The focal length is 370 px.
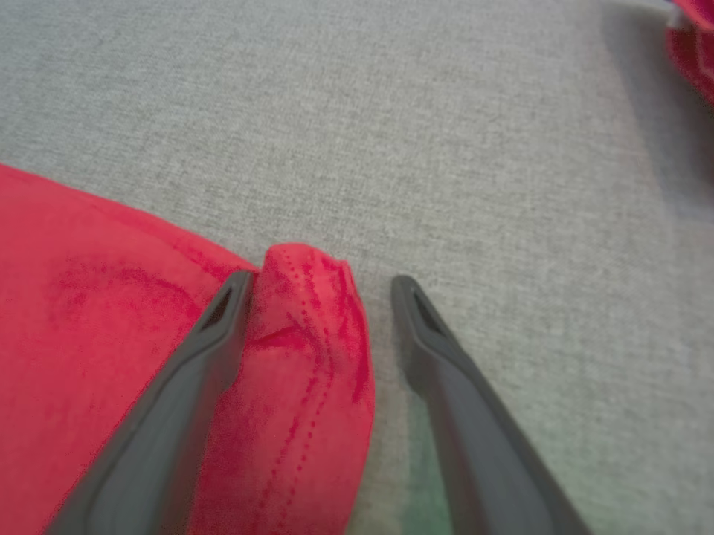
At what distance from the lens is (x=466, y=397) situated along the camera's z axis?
0.234ft

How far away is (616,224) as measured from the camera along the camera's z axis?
0.376 feet

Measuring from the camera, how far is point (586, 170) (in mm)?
123

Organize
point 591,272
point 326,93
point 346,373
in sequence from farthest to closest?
point 326,93 → point 591,272 → point 346,373

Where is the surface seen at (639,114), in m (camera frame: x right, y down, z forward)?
(0.102, -0.056, 0.137)

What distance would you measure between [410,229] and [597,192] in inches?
2.45

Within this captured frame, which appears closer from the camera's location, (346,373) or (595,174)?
(346,373)

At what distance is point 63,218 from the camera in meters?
0.098

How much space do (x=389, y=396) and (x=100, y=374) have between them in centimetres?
7.1

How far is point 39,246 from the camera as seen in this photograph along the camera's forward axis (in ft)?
0.307

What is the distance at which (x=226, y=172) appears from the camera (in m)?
0.111

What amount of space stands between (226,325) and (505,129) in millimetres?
111

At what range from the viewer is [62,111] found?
0.385ft

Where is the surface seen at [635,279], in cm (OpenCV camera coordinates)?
(7.8, 0.3, 10.8)

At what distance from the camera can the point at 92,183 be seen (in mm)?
105

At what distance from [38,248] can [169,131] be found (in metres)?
0.054

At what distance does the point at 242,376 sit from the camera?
0.283 feet

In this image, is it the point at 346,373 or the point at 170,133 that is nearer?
the point at 346,373

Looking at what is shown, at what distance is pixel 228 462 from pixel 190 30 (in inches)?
6.31

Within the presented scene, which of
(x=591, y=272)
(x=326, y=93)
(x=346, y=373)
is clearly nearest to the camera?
(x=346, y=373)

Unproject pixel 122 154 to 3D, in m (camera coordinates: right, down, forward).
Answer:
(-0.076, -0.037, 0.111)

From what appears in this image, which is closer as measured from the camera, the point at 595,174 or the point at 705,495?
the point at 705,495
